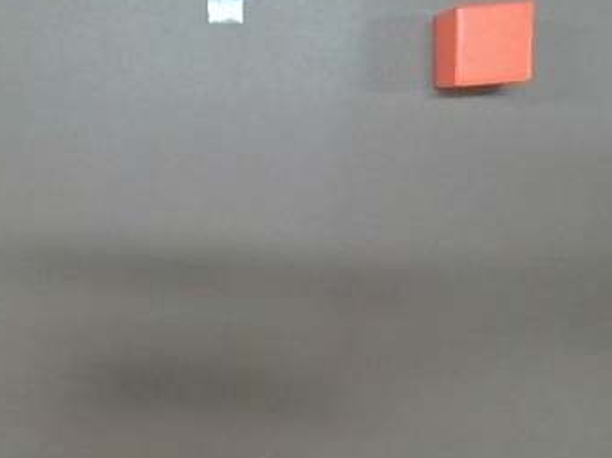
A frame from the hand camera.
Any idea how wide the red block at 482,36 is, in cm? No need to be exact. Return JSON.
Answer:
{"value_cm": 6}
